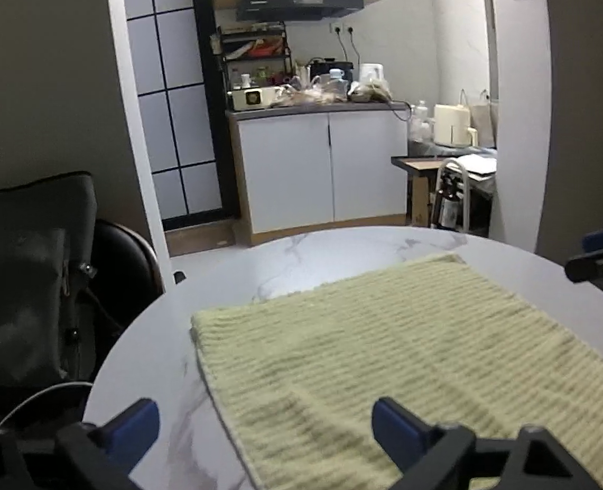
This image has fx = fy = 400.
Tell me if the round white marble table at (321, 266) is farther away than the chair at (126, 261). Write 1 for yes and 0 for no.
0
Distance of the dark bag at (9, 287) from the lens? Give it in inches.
The camera is 20.6 in from the dark bag at (9, 287).
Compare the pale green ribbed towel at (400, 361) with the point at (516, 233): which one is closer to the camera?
That would be the pale green ribbed towel at (400, 361).
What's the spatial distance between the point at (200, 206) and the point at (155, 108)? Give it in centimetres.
Around 75.5 cm.
